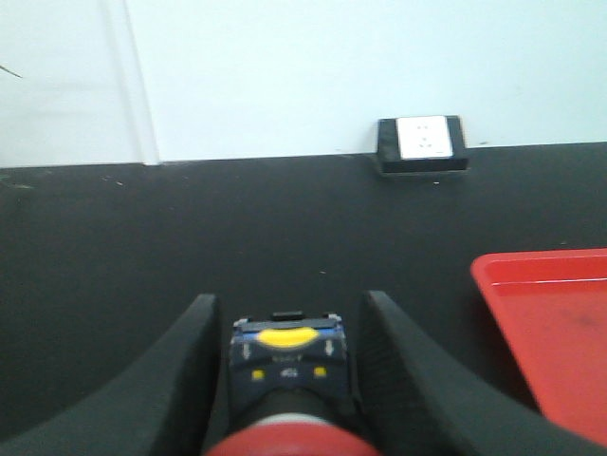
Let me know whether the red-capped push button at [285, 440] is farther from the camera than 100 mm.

nope

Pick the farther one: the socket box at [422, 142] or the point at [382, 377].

the socket box at [422, 142]

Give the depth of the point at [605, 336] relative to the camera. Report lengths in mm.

about 493 mm

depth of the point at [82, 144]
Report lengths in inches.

about 35.2 in

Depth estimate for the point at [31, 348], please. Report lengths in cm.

about 52.0 cm

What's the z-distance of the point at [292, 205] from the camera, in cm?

about 75.2 cm

